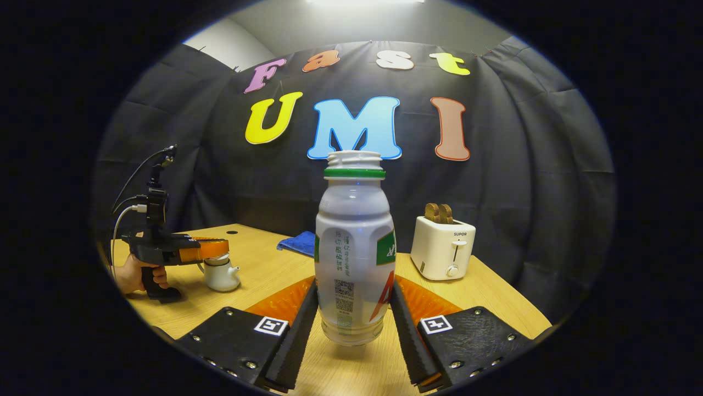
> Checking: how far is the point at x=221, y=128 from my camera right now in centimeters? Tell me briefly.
About 75.8 cm from the camera.
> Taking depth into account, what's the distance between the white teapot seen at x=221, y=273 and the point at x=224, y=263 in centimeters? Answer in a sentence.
I get 2.6 cm.
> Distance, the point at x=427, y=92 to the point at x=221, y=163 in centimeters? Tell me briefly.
approx 109.7 cm
